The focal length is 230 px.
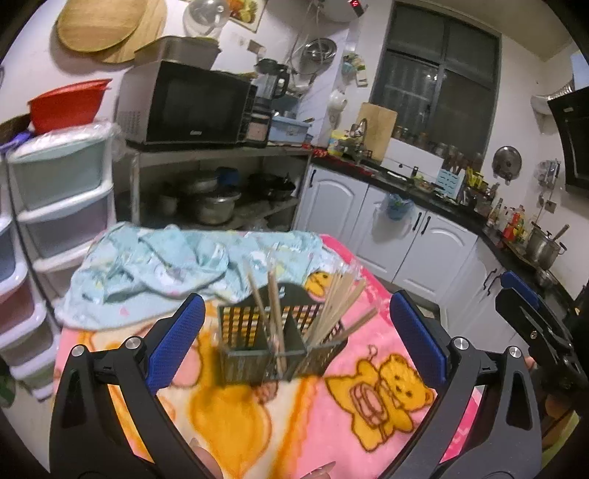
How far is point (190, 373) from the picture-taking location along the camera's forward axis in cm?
28.1

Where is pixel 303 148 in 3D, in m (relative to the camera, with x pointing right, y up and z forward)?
(0.061, 0.564, 1.411)

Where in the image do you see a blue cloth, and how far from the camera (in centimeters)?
(166,269), 43.6 centimeters

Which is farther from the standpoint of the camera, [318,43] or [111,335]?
[318,43]

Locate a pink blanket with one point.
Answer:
(331, 424)

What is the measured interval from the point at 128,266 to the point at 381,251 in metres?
1.44

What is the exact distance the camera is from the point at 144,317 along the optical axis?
334 millimetres

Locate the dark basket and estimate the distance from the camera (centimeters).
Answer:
(272, 346), 26.3 centimeters

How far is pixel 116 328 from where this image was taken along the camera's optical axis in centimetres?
28.9

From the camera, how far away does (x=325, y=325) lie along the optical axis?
0.33 m

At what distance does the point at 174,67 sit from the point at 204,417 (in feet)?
2.61

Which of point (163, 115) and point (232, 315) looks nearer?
point (232, 315)

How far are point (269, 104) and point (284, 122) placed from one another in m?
0.21

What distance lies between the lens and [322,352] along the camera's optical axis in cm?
29.5

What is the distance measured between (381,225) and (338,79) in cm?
122.7

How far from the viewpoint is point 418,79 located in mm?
1504

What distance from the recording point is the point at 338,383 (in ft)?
1.08

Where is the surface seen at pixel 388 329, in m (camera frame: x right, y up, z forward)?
(0.221, -0.222, 0.467)

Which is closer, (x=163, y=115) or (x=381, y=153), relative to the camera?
(x=163, y=115)

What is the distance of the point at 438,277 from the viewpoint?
1.31m
